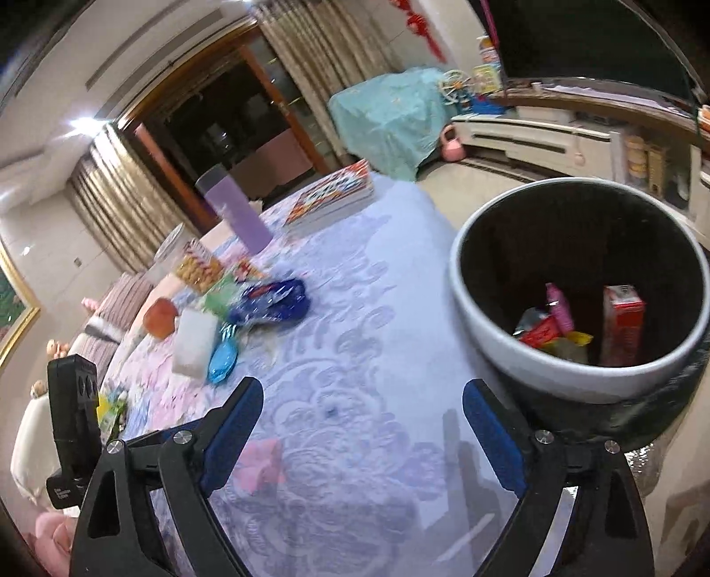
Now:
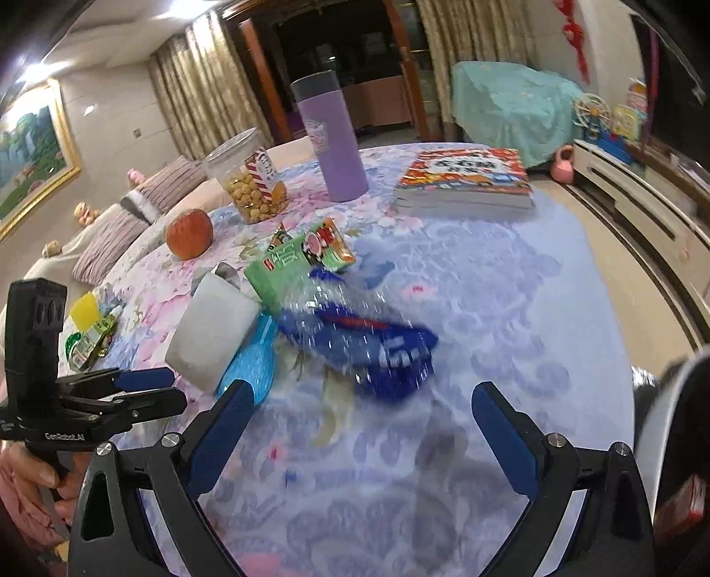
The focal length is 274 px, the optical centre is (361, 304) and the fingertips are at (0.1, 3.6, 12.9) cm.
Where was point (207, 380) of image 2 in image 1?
[200, 371]
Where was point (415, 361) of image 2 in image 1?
[291, 292]
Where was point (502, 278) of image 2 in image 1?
[352, 243]
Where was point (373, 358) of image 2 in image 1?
[271, 300]
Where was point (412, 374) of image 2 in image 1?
[294, 300]
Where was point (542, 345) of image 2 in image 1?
[371, 259]
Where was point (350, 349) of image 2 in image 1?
[262, 304]
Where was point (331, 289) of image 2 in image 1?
[248, 284]
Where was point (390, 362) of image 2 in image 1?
[279, 297]
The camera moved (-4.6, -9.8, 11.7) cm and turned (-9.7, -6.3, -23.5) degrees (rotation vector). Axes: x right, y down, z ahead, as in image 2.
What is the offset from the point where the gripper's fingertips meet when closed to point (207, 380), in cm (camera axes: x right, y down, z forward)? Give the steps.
In image 1: (200, 371)
Lens distortion: too large to triangulate
Depth ≈ 17.2 cm
Right of the camera ≈ -11.2 cm
Down from the camera ≈ 5.5 cm
From the fingertips = (right, down, depth) - fingertips = (-11.2, 5.5, 17.2) - (0.1, 3.6, 12.9) = (-11.3, 1.9, 4.3) cm
Would closing now pinch that exact spot? no
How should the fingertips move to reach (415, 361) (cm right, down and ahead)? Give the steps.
In image 1: (291, 292)
Lens distortion: small
Corrected for the turn = (291, 292) rotated by (9.7, 6.3, 23.5) degrees = (340, 225)
Parallax in y = 225 - 361 = -136 px
Pixels from centre = 225 - 304 = -79 px
Depth = (focal length × move down - pixels from centre × move ahead) / parallax = (274 × (-9.8) - (-79) × 11.7) / (-136) = (-2685.2 - (-924.3)) / (-136) = -1760.9 / (-136) = 12.9 cm
Right of the camera = (x - centre x) × depth / focal length = (415 - 361) × 12.9 / 274 = 2.5 cm
Down from the camera = (y - centre y) × depth / focal length = (361 - 304) × 12.9 / 274 = 2.7 cm
From the fingertips = (right, down, depth) - fingertips = (2.5, 2.7, 12.9) - (0.1, 3.6, 12.9) = (2.4, -0.9, 0.0) cm
Would closing now pinch that exact spot? maybe
